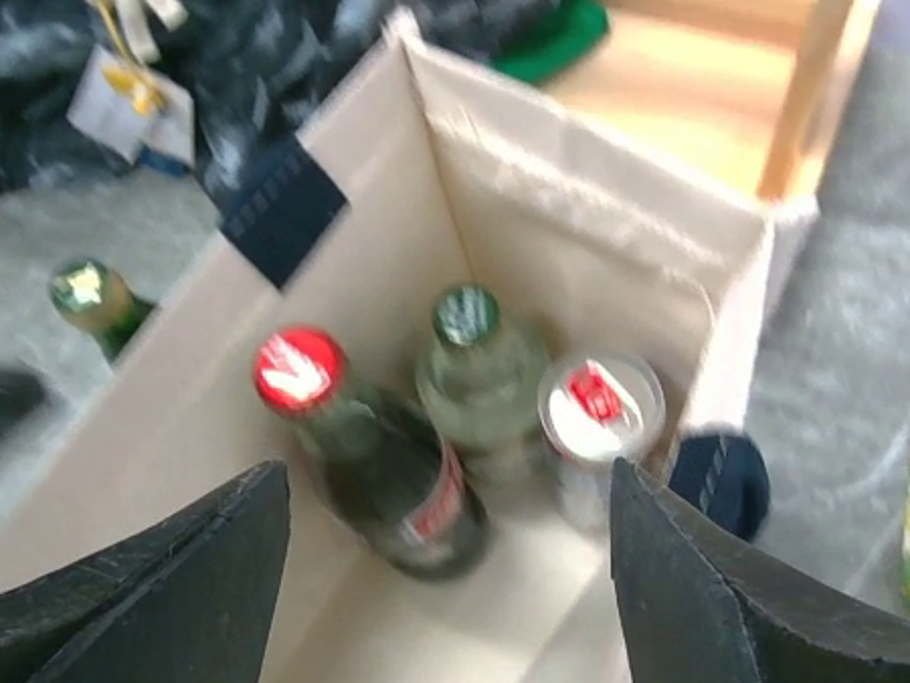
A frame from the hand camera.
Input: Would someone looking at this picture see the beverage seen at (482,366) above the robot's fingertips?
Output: Yes.
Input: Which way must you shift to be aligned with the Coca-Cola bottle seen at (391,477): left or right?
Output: Relative to the end effector, the Coca-Cola bottle seen at (391,477) falls on the left.
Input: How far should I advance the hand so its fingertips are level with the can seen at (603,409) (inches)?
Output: Ignoring sideways offset, the can seen at (603,409) is ahead of the fingertips along the approach axis by 4.8 in.
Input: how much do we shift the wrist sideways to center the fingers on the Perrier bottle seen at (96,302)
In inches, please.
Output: For the fingers to line up with the Perrier bottle seen at (96,302), the hand should shift 5.9 in to the left.
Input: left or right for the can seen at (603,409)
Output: The can seen at (603,409) is positioned to the gripper's right.
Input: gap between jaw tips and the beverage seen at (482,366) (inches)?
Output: The distance from the fingertips to the beverage seen at (482,366) is 7.1 in.
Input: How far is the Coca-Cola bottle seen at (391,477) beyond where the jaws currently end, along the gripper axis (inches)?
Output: The fingertips would draw level with the Coca-Cola bottle seen at (391,477) after a forward move of 3.2 in.
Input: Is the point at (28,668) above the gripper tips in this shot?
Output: No.
